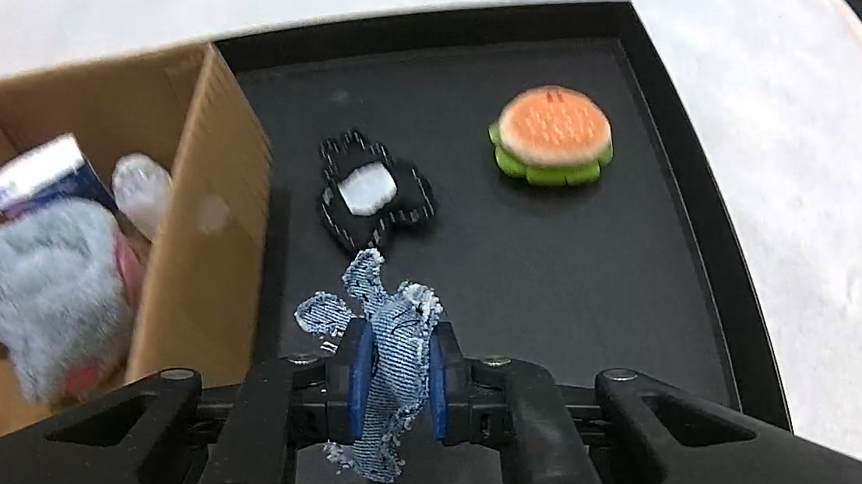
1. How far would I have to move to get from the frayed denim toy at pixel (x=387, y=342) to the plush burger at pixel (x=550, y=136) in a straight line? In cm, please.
17.9
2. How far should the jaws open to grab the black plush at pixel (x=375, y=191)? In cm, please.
5.1
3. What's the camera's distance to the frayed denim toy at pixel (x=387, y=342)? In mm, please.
129
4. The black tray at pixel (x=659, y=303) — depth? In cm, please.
25.4
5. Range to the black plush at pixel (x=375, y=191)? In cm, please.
28.1
